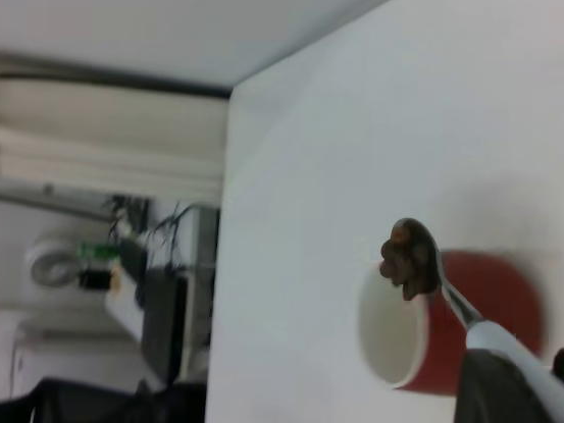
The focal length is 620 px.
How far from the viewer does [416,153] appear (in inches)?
19.51

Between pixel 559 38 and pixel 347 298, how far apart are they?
30.1cm

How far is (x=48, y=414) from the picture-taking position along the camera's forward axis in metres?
2.216

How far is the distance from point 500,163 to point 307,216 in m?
0.292

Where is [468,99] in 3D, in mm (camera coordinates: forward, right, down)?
(442, 132, -79)

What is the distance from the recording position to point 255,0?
0.606 metres

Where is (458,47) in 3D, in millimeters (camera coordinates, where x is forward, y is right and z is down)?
(456, 128, -119)

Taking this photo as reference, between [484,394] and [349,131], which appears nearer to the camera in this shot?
[484,394]

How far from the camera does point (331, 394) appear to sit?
604mm

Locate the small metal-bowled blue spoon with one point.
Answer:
(441, 280)

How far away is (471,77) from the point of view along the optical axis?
44.1 cm

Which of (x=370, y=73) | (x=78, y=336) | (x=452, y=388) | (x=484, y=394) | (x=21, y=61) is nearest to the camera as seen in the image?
(x=484, y=394)

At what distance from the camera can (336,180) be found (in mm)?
620

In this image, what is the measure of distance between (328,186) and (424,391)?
12.05 inches

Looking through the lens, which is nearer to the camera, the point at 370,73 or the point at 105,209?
the point at 370,73

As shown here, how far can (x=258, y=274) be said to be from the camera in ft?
2.635

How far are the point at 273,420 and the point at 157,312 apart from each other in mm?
822

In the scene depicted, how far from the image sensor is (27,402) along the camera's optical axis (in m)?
2.234
